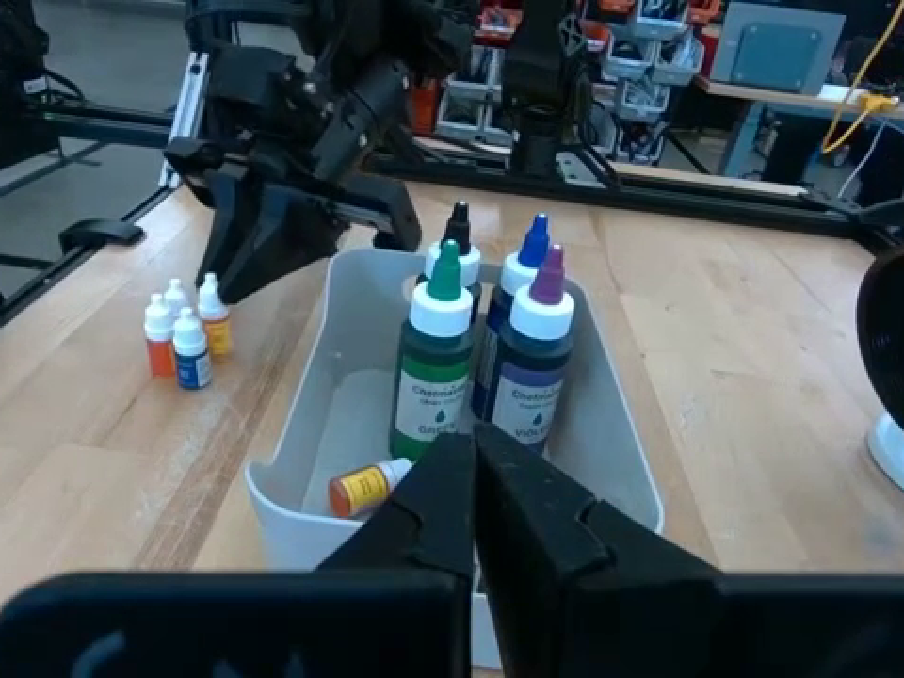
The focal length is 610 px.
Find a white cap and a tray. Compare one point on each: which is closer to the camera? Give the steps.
White cap: at (439, 319), depth ≈ 26.6 cm
Tray: at (336, 430), depth ≈ 33.2 cm
Compare the depths: 26.6 < 33.2
Closer to the camera: white cap
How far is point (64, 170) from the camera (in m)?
2.856
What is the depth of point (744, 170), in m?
2.421
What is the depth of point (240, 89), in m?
0.327
